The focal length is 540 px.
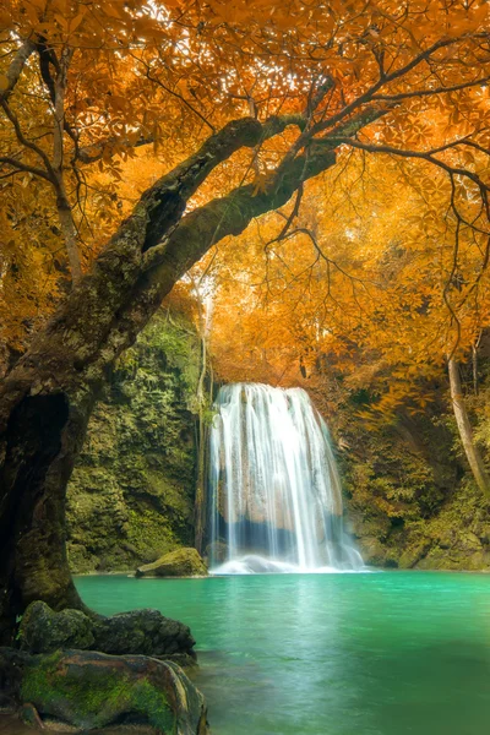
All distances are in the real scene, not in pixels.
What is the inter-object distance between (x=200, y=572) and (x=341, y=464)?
692 cm

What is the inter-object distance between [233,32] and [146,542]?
42.2 feet

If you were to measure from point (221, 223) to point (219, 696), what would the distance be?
3369 mm

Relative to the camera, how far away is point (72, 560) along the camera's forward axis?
12.5 m

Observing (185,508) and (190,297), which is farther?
(190,297)

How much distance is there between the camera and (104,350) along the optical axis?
11.8ft

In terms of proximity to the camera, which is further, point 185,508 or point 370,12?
point 185,508

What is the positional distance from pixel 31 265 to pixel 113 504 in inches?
322

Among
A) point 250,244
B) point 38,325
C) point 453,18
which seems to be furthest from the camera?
point 250,244

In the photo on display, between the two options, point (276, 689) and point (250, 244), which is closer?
point (276, 689)

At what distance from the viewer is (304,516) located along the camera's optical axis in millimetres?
15211

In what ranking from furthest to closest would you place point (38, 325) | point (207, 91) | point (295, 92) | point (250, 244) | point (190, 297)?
point (190, 297)
point (250, 244)
point (38, 325)
point (295, 92)
point (207, 91)

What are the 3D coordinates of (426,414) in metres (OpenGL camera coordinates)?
(5.99, -1.55, -17.88)

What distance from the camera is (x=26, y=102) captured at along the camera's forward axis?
6.08 meters

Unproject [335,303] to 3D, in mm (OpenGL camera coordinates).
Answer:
(1055, 753, -6363)

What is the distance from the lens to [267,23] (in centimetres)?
279

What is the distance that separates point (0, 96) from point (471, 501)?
15002mm

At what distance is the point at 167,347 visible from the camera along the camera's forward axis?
1603 cm

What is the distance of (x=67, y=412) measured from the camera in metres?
3.43

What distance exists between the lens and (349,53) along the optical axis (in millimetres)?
4832

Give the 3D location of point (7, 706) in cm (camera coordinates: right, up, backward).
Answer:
(-121, -174, -278)

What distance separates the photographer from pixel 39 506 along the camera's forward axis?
136 inches

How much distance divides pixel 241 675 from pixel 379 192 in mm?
6721
